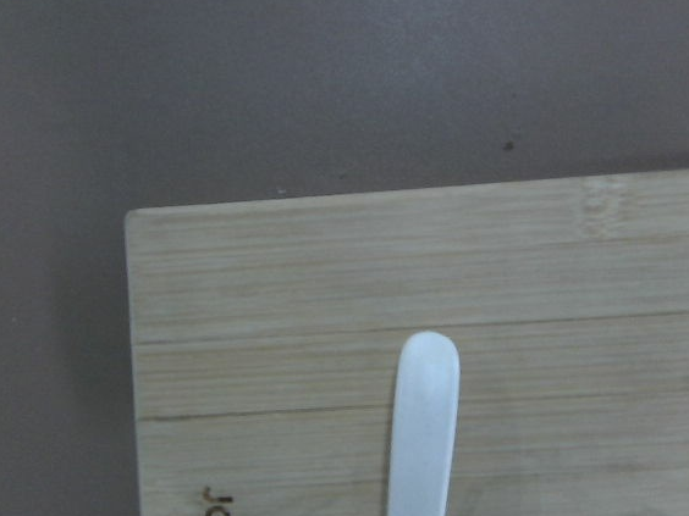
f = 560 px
Prompt: What's the distance from my viewpoint to the point at (x=318, y=54) in cm?
Response: Roughly 18.7 centimetres

Prompt: Depth reading at the point at (x=249, y=279) in cm?
Response: Roughly 17.0 centimetres

Prompt: In this picture, how far from the camera is the point at (x=469, y=131) in cm?
Response: Roughly 18.5 centimetres

Prompt: how far away is the point at (x=353, y=438) from the point at (x=469, y=131)
Use cm.
Response: Roughly 10.4 centimetres

Prompt: distance the point at (x=298, y=33) and the point at (x=279, y=348)
Use cm.
Response: Roughly 10.4 centimetres

